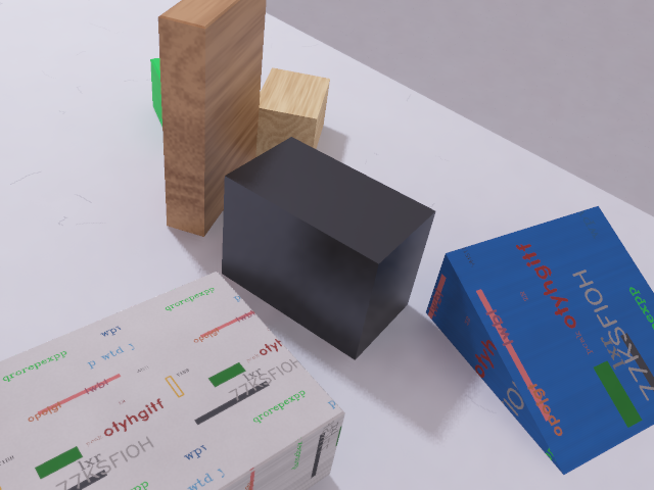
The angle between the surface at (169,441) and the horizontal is 0°.
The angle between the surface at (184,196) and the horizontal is 90°.
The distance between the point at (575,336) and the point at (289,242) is 5.7 inches.
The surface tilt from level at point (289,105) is 0°.
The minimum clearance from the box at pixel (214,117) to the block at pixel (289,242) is 1.0 inches.
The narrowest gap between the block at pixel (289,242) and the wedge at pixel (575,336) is 0.4 inches.
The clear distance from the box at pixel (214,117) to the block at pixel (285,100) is 0.4 inches.
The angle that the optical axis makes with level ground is 41°.
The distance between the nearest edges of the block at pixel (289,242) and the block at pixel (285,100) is 2.6 inches.
